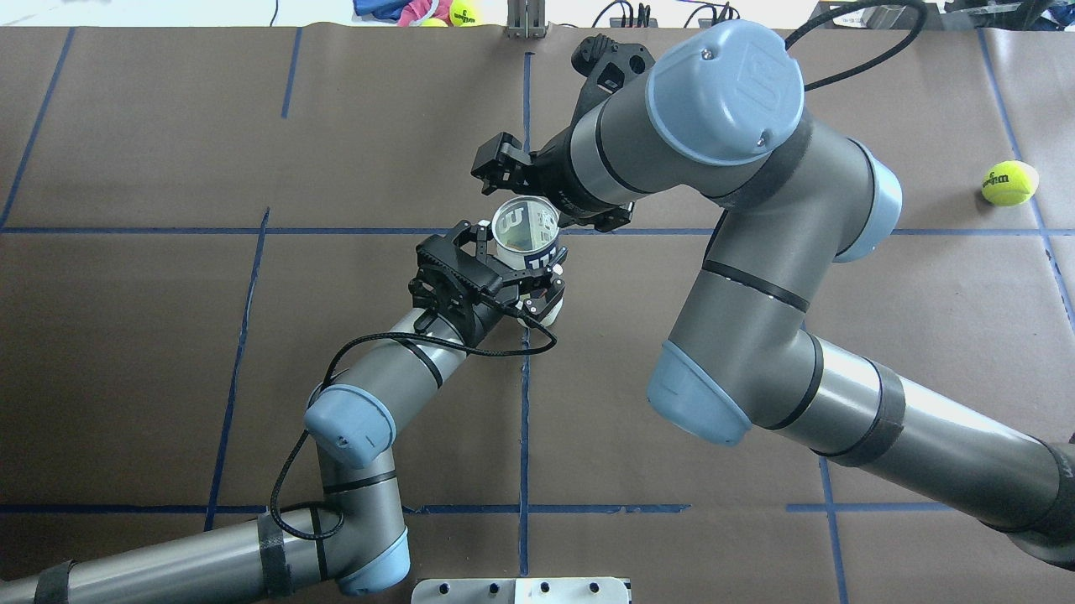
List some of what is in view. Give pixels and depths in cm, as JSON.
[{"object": "pink cloth", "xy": [416, 10], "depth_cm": 116.3}, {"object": "aluminium frame post", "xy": [526, 18], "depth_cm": 99.2}, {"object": "spare tennis ball on desk", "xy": [461, 13], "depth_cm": 112.6}, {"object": "blue cloth", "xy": [387, 11], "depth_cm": 117.1}]
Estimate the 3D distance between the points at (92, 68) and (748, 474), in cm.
122.9
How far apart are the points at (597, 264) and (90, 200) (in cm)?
78.5
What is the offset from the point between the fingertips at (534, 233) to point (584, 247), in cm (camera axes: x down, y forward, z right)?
-0.1, 19.3, 7.4
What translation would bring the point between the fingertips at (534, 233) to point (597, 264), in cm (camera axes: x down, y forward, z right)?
2.5, 18.4, 9.3
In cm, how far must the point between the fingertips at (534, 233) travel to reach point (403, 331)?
21.5
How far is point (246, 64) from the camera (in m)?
1.006
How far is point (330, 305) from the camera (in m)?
0.854
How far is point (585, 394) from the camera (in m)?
0.807
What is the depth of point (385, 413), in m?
0.519
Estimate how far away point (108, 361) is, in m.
0.819
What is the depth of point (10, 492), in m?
0.756
